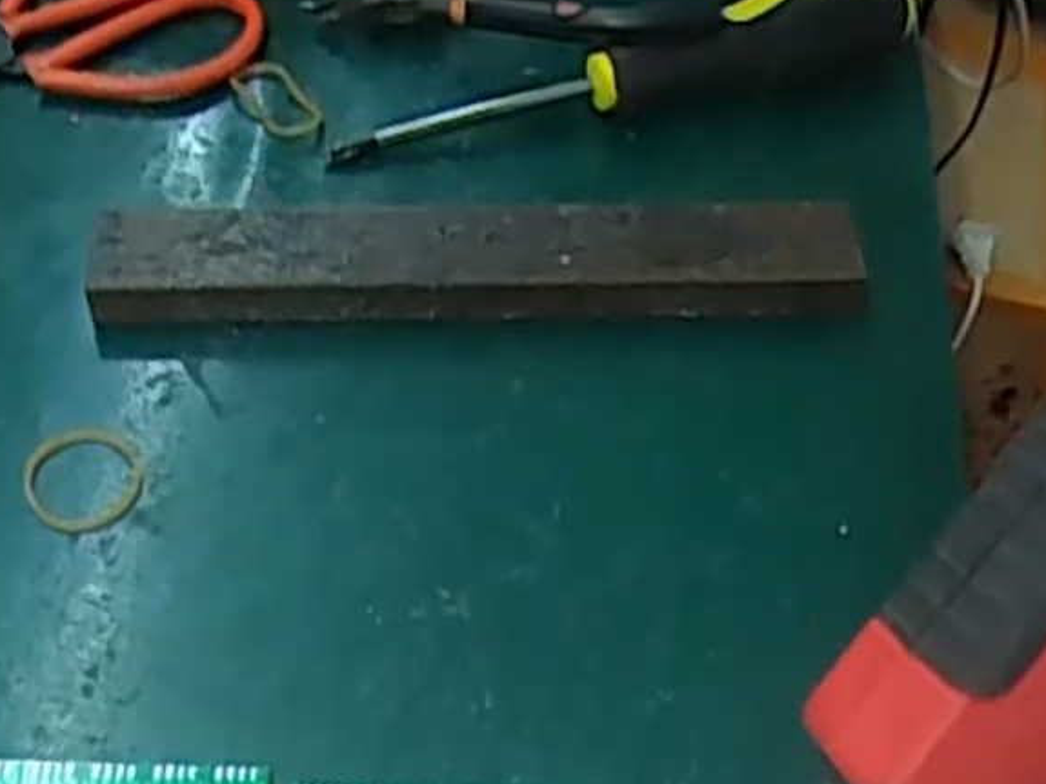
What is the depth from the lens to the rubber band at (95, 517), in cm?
34.1
